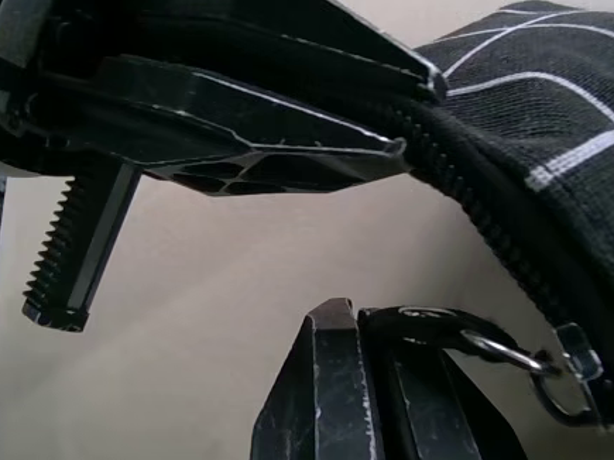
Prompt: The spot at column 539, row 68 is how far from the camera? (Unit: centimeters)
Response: 9.8 centimeters

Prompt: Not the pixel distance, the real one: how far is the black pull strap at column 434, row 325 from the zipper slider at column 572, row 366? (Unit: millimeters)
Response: 19 millimeters

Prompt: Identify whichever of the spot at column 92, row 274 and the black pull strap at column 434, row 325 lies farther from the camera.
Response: The spot at column 92, row 274

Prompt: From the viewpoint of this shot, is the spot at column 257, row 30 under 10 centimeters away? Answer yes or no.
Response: Yes

